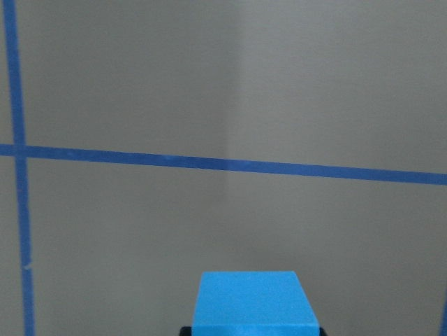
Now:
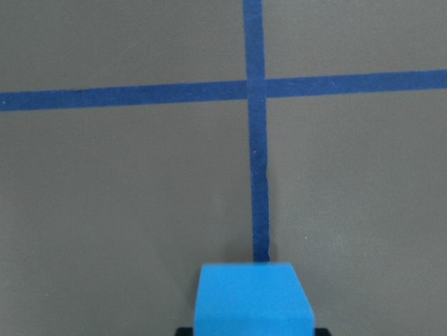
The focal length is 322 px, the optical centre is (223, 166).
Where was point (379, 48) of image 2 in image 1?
[100, 135]
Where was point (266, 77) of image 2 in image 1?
[28, 144]
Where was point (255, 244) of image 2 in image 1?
[19, 249]
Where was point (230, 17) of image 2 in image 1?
[5, 105]
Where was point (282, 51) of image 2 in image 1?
[38, 129]
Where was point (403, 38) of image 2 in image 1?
[115, 131]
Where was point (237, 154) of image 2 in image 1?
[8, 190]
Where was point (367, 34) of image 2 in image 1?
[92, 126]
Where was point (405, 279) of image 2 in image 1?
[120, 284]
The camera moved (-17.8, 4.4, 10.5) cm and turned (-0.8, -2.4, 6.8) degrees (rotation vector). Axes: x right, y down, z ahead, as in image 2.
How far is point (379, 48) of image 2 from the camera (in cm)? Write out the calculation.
Same point in image 1: (100, 135)
Lens distortion: small
With the camera's turn undone = (100, 135) rotated by (0.8, 2.4, -6.8) degrees = (112, 145)
Disparity in x = 112 - 379 = -267 px
Pixels from centre = 112 - 223 = -111 px
Depth = (focal length * move right - pixels from centre * move ahead) / disparity = (322 * (-17.8) - (-111) * 10.5) / (-267) = (-5731.6 - (-1165.5)) / (-267) = -4566.1 / (-267) = 17.1 cm
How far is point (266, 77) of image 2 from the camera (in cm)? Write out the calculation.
Same point in image 1: (28, 144)
Lens distortion: small
With the camera's turn undone = (28, 144) rotated by (0.8, 2.4, -6.8) degrees = (44, 162)
Disparity in x = 44 - 266 = -222 px
Pixels from centre = 44 - 223 = -179 px
Depth = (focal length * move right - pixels from centre * move ahead) / disparity = (322 * (-17.8) - (-179) * 10.5) / (-222) = (-5731.6 - (-1879.5)) / (-222) = -3852.1 / (-222) = 17.4 cm
